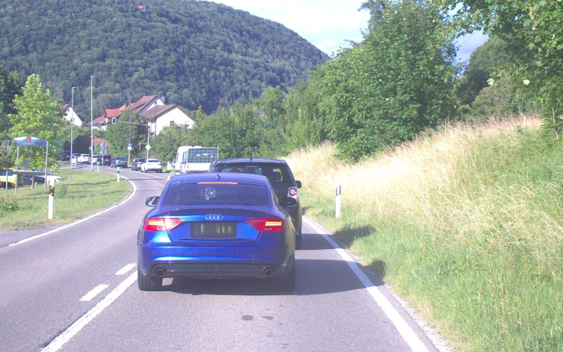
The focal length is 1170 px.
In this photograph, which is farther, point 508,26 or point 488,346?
point 508,26

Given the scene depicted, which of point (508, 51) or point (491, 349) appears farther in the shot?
point (508, 51)

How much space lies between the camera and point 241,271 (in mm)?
12613

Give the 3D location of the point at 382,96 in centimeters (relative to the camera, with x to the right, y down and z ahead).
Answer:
(439, -343, 5106)

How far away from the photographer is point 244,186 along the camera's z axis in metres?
13.6

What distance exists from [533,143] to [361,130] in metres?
27.9

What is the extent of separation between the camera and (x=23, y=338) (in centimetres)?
999

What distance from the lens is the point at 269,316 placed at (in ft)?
37.8

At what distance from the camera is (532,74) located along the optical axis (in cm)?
2358

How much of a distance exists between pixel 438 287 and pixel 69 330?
4022 mm

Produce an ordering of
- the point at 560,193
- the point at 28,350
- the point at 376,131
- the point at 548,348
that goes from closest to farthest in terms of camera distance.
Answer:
the point at 548,348, the point at 28,350, the point at 560,193, the point at 376,131

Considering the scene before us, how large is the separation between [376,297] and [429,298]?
1153 mm

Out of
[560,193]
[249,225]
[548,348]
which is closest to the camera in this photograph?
[548,348]

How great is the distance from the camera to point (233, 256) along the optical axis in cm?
1259

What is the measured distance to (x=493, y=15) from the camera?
21.0 meters

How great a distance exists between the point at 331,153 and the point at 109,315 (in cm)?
5681

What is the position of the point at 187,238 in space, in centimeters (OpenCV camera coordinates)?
(-102, 67, 1271)

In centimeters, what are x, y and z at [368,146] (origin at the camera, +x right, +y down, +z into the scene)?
(442, -150, 5954)

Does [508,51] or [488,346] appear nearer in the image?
[488,346]

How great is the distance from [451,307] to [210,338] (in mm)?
2470

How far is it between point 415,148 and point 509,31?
22844 mm

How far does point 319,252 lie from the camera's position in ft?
65.9

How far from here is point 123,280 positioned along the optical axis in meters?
14.9
